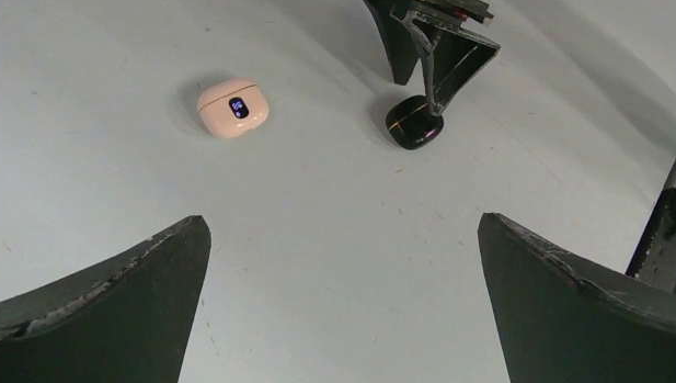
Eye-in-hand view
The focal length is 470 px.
Prompt: What distance is point x=62, y=22 from the camera at in inches? Answer in JSON.
Response: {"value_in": 14.9}

Prompt: Order point x=630, y=319 and point x=4, y=179 by distance to the camera: which is closest? Answer in JSON.
Response: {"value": "point x=630, y=319"}

Prompt: what is distance of point x=462, y=328 to the camera
Measure in inches. Answer in JSON.
Response: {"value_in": 15.9}

